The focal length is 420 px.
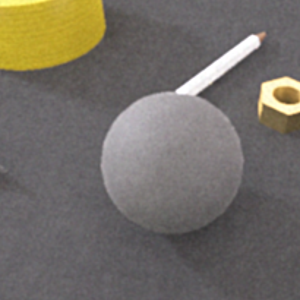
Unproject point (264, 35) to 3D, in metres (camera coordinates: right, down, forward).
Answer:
(0.091, -0.091, 0.325)

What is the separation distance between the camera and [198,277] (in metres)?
0.193

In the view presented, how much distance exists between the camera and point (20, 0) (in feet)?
0.935

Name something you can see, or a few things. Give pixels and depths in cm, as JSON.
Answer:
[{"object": "nut", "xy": [286, 115], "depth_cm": 24.5}, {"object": "pencil", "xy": [221, 65], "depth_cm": 29.4}, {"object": "ball", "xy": [171, 163], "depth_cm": 16.6}]

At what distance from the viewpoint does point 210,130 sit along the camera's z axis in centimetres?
17.3

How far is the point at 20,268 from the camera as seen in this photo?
0.670 feet

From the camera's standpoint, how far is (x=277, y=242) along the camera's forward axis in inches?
7.98

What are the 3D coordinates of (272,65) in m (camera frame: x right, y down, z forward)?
(0.093, -0.064, 0.308)

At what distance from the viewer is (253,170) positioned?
23.7 cm

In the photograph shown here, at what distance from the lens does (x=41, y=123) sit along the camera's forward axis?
275 millimetres

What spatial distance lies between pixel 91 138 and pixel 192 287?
0.115 meters

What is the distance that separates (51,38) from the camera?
0.996 feet
